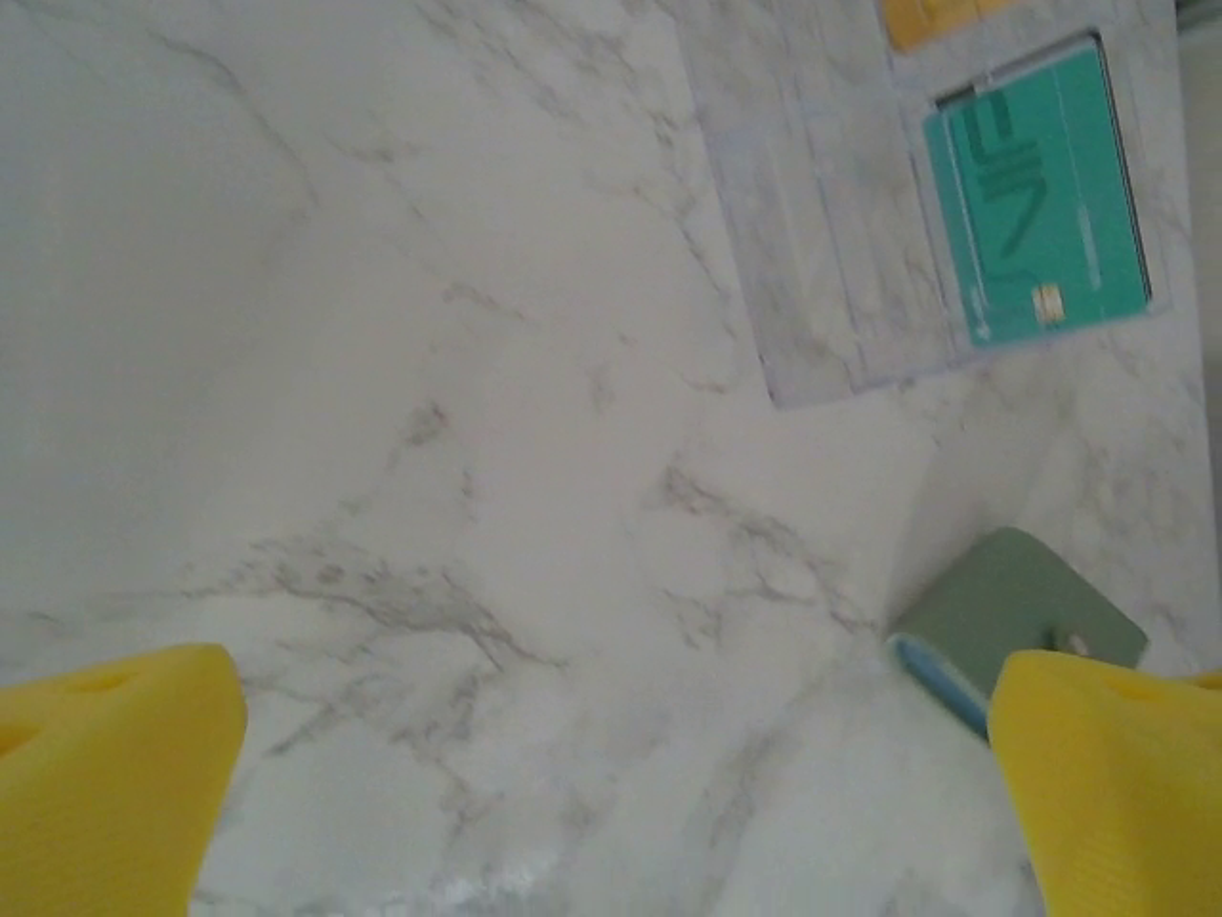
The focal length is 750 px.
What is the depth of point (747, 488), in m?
0.265
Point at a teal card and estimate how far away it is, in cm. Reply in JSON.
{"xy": [1041, 220], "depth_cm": 24.9}
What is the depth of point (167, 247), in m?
0.162
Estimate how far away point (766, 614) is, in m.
0.266
